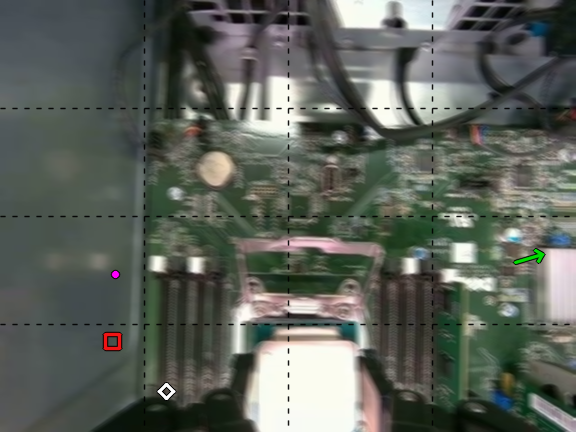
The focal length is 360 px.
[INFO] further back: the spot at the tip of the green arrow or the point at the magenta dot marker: The spot at the tip of the green arrow.
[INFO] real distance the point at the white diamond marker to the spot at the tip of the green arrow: 228 millimeters.
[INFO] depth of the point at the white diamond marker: 201 millimeters.
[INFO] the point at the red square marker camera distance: 174 millimeters.
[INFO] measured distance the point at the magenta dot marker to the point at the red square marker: 33 millimeters.
